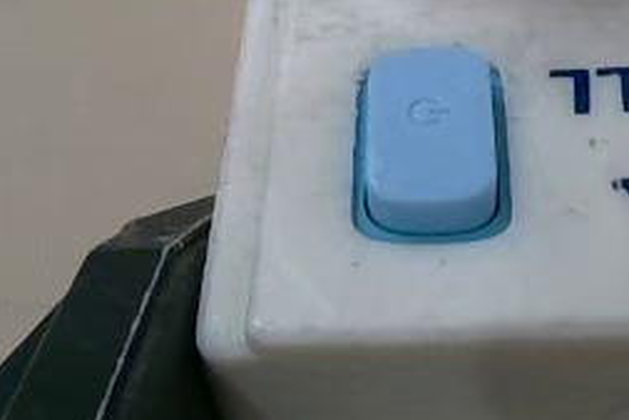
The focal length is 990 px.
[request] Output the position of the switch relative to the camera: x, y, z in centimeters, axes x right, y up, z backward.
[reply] [-0.2, -0.1, -7.8]
